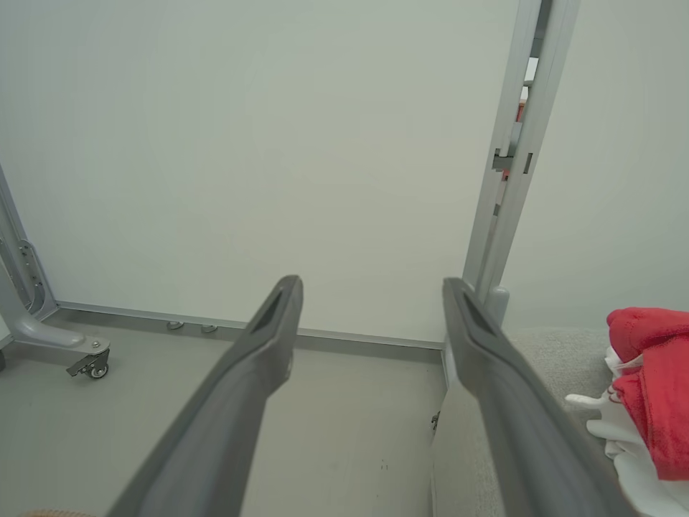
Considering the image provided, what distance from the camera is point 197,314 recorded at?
79.0 centimetres

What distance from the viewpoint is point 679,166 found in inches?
20.28

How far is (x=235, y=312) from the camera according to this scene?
2.540ft

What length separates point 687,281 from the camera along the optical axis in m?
0.59

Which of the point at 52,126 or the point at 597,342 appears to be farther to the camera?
the point at 52,126

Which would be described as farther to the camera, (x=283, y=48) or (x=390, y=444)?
(x=390, y=444)

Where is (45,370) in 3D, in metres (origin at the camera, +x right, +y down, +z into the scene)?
(-0.617, 0.232, 0.731)

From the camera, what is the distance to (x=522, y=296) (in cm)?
65.9

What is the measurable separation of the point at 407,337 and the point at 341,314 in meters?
0.15

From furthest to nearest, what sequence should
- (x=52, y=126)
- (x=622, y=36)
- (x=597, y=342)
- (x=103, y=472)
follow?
(x=52, y=126), (x=103, y=472), (x=622, y=36), (x=597, y=342)

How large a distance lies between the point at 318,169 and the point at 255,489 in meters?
0.52

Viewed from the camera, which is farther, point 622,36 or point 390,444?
point 390,444

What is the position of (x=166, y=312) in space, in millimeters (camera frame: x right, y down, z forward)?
(-394, 121, 798)

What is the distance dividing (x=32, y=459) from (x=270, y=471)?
1.280 ft

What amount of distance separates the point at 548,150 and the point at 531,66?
0.423ft

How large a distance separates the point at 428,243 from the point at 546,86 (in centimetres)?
30.5

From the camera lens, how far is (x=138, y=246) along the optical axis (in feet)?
2.38

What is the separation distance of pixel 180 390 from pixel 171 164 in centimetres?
43.2

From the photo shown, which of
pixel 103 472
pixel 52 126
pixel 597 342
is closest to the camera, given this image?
pixel 597 342

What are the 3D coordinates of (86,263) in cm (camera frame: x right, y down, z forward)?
(-55.1, 1.2, 76.4)

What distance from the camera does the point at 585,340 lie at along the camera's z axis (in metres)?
0.36

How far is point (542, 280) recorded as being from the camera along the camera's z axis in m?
0.64

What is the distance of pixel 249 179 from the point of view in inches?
24.85
